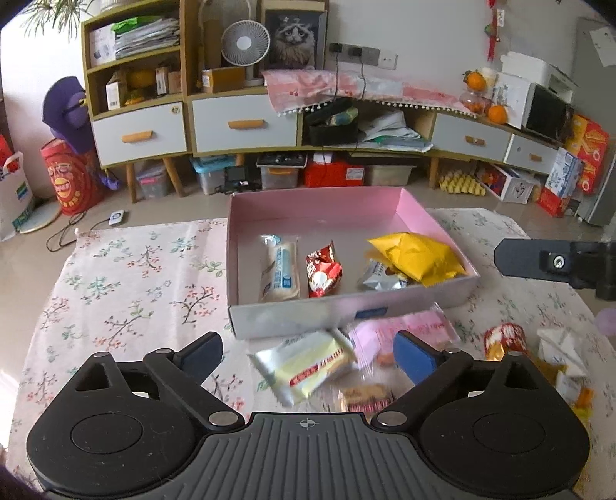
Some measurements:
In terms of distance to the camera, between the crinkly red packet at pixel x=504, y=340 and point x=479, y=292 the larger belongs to point x=479, y=292.
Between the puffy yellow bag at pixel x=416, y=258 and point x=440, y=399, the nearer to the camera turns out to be point x=440, y=399.
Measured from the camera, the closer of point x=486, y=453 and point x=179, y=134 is point x=486, y=453.
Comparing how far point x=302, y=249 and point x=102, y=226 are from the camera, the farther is point x=102, y=226.
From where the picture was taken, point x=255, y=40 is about 759 mm away.
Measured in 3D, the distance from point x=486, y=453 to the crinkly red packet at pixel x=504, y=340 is 239 mm.
